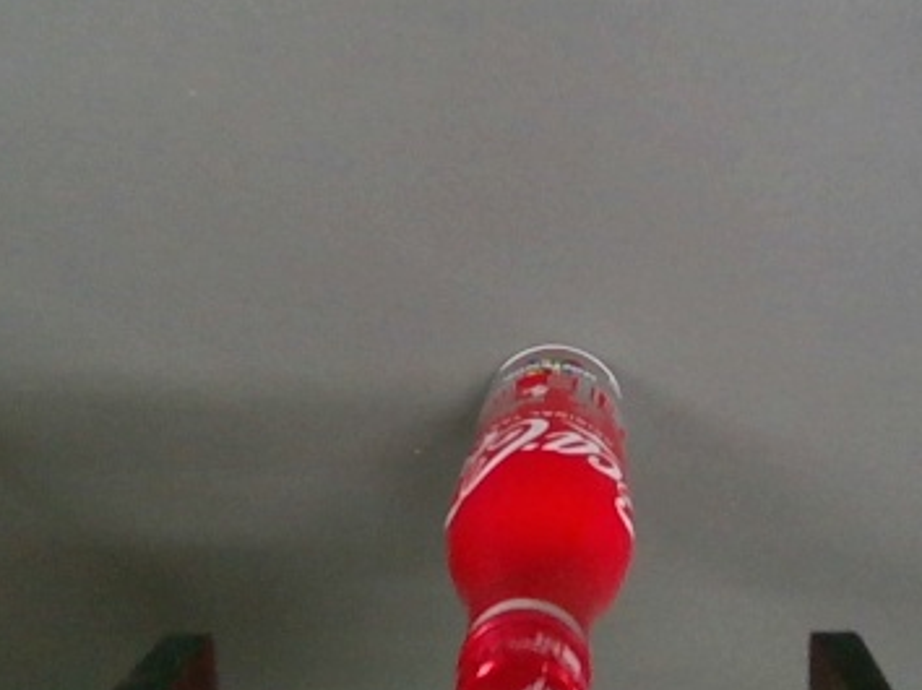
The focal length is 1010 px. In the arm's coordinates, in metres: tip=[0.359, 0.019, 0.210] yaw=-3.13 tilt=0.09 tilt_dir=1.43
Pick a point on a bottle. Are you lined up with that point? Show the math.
Bottle: at (543, 509)
Spot straight below the gripper: (547, 325)
Offset right in the picture ≈ 0.003 m
Offset up in the picture ≈ -0.011 m
Picture right, in the arm's axes = (cos(yaw), sin(yaw)) = (cos(-3.13), sin(-3.13)) = (-1.000, -0.012)
Picture up, in the arm's axes = (-sin(yaw), cos(yaw)) = (0.012, -1.000)
Move = offset right × picture right + offset up × picture up = 0.003 × (-1.000, -0.012) + (-0.011) × (0.012, -1.000) = (-0.003, 0.011) m
Target = tip + move = (0.359, 0.019) + (-0.003, 0.011) = (0.356, 0.030) m
Length of the move = √((-0.003)² + 0.011²) = 0.011 m
Lined up (within 0.02 m)? 0.011 < 0.02, so yes
